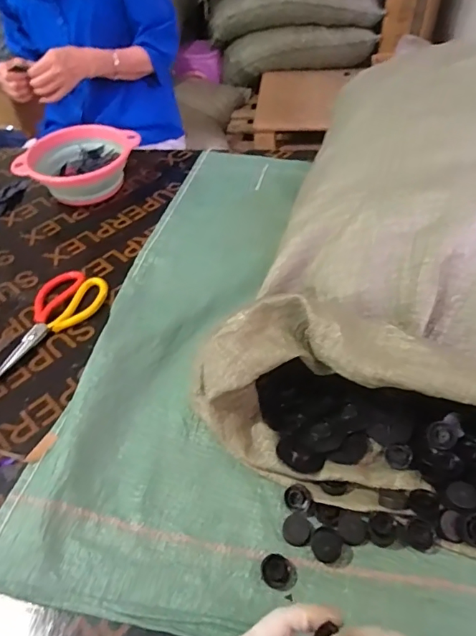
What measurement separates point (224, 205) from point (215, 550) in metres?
0.582

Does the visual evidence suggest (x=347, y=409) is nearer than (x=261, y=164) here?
Yes

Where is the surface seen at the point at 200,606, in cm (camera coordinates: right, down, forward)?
(-3.4, 26.0, 42.1)

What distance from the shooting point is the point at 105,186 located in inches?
33.94

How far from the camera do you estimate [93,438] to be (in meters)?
0.529

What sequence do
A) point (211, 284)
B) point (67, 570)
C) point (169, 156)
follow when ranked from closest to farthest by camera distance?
point (67, 570) < point (211, 284) < point (169, 156)

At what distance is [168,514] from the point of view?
0.482 meters

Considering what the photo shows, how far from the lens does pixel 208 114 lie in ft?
7.114

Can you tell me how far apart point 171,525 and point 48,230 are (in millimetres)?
579

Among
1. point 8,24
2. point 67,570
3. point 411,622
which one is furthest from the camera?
point 8,24

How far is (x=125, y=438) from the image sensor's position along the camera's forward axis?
54.7 centimetres

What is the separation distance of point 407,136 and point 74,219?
1.875ft

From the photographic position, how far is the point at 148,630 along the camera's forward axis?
1.346 ft

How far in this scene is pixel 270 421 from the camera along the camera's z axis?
21.05 inches

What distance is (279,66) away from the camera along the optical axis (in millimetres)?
2332

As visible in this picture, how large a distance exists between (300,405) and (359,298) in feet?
0.462

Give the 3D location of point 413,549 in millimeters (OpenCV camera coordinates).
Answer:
(167, 220, 443)

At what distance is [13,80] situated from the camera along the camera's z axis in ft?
3.044

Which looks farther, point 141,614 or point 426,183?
point 426,183

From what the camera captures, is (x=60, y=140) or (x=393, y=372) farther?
(x=60, y=140)

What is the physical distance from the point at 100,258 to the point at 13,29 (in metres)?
0.713

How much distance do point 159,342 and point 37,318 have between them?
19.1cm

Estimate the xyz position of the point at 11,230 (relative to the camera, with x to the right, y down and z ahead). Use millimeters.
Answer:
(-403, -155, 829)
